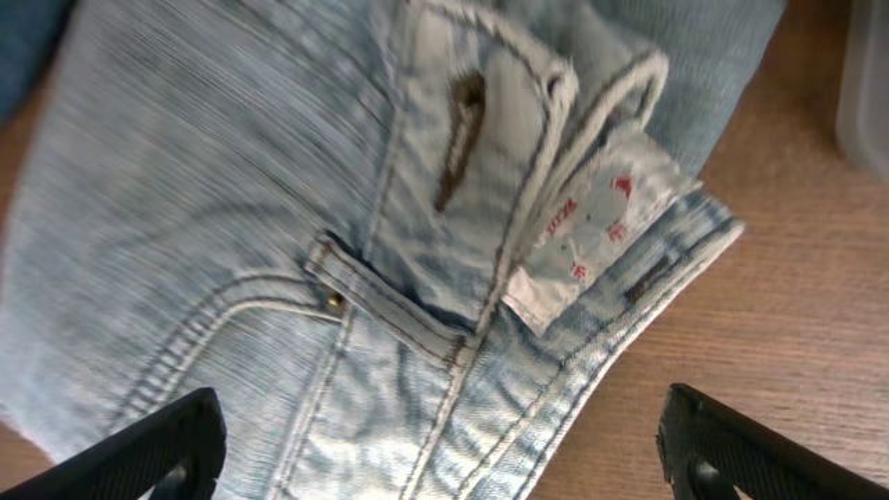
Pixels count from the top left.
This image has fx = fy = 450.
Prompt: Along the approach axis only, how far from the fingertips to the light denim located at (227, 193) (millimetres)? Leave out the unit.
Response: 53

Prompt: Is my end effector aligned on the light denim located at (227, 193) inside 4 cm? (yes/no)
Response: No.

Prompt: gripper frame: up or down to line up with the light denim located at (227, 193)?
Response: up

